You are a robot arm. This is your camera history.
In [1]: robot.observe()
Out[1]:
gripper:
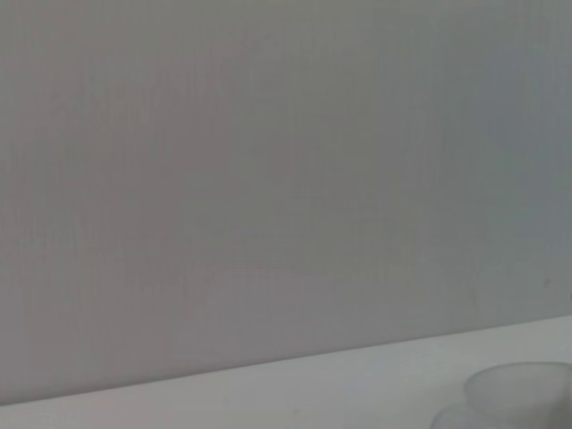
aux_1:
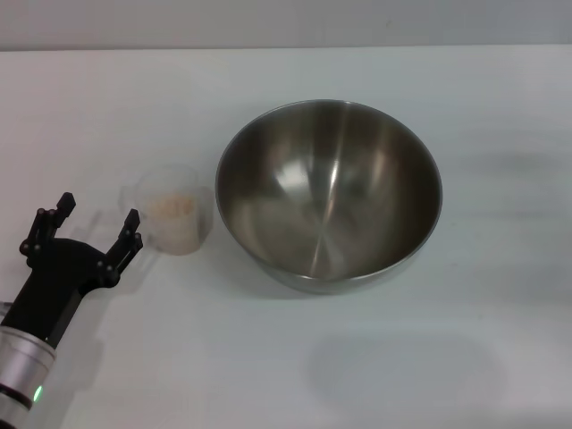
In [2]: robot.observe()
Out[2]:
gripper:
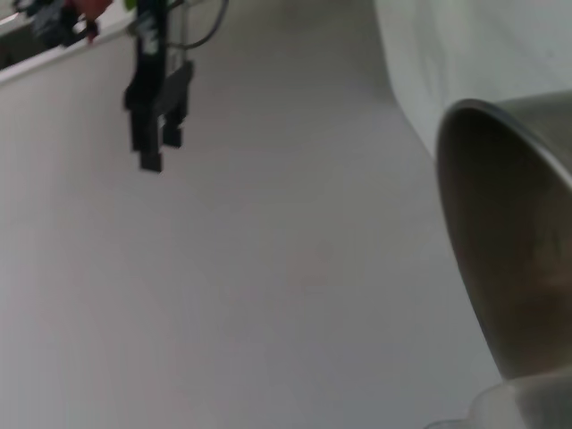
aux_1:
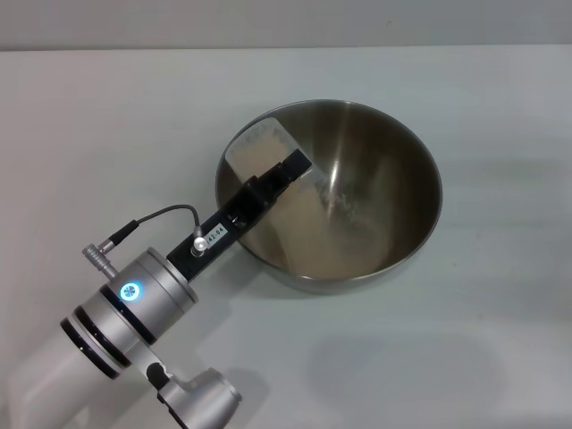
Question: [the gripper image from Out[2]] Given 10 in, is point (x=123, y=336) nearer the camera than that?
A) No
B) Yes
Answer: A) No

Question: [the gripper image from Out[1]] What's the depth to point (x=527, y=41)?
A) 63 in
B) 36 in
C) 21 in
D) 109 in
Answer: C) 21 in

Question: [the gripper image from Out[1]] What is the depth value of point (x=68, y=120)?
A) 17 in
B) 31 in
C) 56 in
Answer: A) 17 in

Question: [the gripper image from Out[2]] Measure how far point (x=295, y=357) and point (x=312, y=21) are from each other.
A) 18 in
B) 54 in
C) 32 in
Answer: A) 18 in

